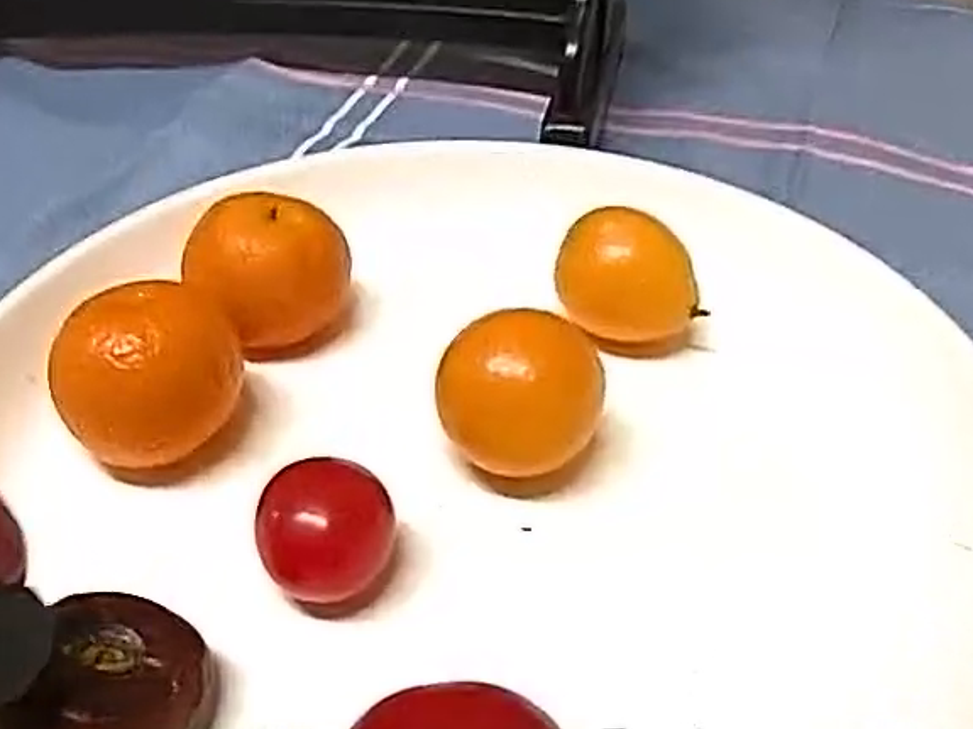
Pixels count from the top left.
[request] If the robot picked up the smoother orange fruit at [142, 369], which way would it have to carry it in the image to reach the white plate at [801, 567], down or up?
[reply] Down.
[request] Is the width of the smoother orange fruit at [142, 369] shorter than 1.1 inches?
[reply] No.
[request] The white plate at [801, 567] is where the smoother orange fruit at [142, 369] has to end up. Which way does it move, left or right?
[reply] Right.
